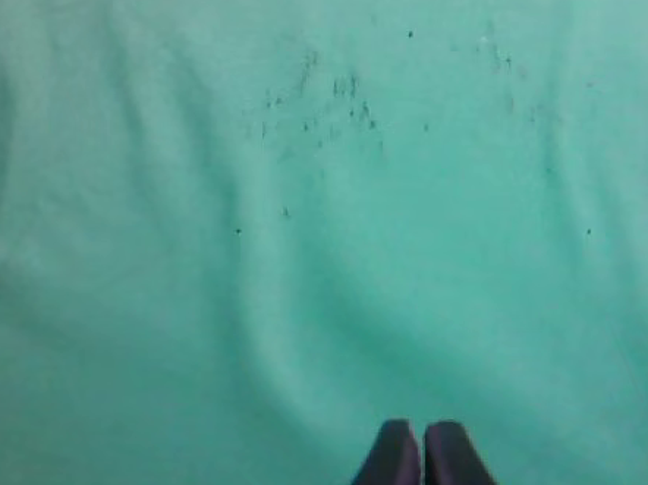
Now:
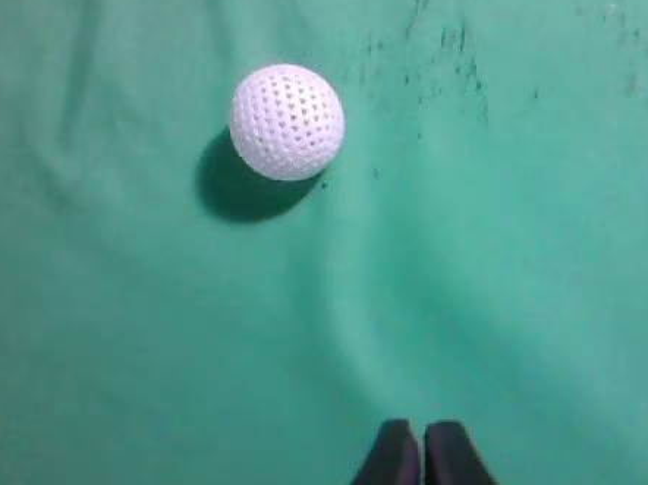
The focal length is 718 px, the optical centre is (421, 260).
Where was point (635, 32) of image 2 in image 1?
[507, 59]
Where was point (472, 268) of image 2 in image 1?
[386, 289]
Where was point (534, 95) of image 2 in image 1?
[424, 126]
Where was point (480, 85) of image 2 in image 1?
[373, 124]
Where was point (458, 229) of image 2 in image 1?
[368, 255]
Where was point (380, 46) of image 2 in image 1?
[278, 101]
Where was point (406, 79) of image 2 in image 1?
[306, 127]
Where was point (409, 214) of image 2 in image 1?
[322, 247]
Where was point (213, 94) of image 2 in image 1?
[127, 164]
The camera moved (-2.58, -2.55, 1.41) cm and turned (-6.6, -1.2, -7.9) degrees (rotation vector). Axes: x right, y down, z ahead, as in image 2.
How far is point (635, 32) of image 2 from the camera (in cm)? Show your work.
In image 1: (507, 59)
Lens distortion: small
Without the rotation = (507, 59) rotated by (6.6, 1.2, 7.9) degrees = (560, -18)
Disparity in x = 560 - 635 = -75 px
Pixels from centre = 560 - 421 = 139 px
Depth = (focal length · move right - pixels from centre · move ahead) / disparity = (718 · (-2.58) - 139 · 1.41) / (-75) = (-1852.44 - 195.99) / (-75) = -2048.43 / (-75) = 27.3 cm
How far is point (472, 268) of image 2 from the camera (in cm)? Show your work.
In image 1: (386, 289)
Lens distortion: small
Without the rotation = (386, 289) rotated by (6.6, 1.2, 7.9) degrees = (403, 202)
Disparity in x = 403 - 472 = -69 px
Pixels from centre = 403 - 421 = -18 px
Depth = (focal length · move right - pixels from centre · move ahead) / disparity = (718 · (-2.58) - (-18) · 1.41) / (-69) = (-1852.44 - (-25.38)) / (-69) = -1827.06 / (-69) = 26.5 cm
